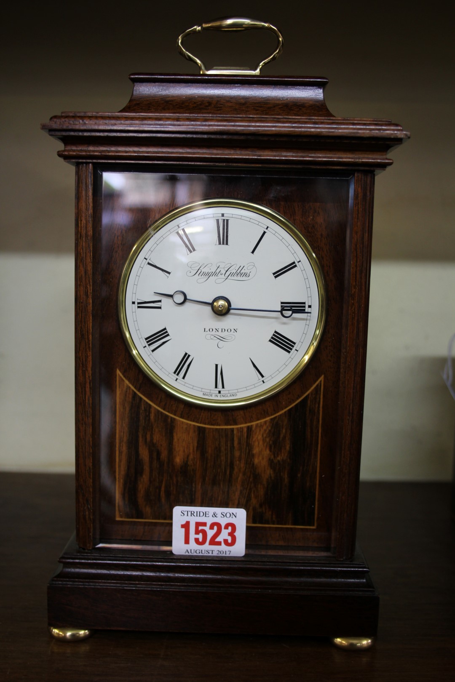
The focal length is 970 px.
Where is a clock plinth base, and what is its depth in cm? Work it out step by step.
Pixel: (211, 592)
Edges: (48, 590), (378, 598)
Apparent size = √((378 - 48)² + (598 - 590)²) = 330 px
Actual size ≈ 15.8 cm
Depth = focal length × actual size / apparent size = 970 × 15.8 / 330 = 46.4 cm
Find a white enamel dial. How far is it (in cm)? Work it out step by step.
Pixel: (221, 301)
Edges: (212, 406), (231, 201)
Apparent size = √((231 - 212)² + (406 - 201)²) = 206 px
Actual size ≈ 9.9 cm
Depth = focal length × actual size / apparent size = 970 × 9.9 / 206 = 46.6 cm
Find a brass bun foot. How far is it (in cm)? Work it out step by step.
Pixel: (69, 633)
Edges: (49, 631), (91, 635)
Apparent size = √((91 - 49)² + (635 - 631)²) = 42 px
Actual size ≈ 2.0 cm
Depth = focal length × actual size / apparent size = 970 × 2.0 / 42 = 46.2 cm
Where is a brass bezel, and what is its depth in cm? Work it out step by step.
Pixel: (265, 215)
Edges: (191, 403), (251, 202)
Apparent size = √((251 - 191)² + (403 - 202)²) = 210 px
Actual size ≈ 10.0 cm
Depth = focal length × actual size / apparent size = 970 × 10.0 / 210 = 46.2 cm
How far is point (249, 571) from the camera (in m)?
0.464
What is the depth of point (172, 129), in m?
0.442
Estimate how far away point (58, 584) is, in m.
0.463
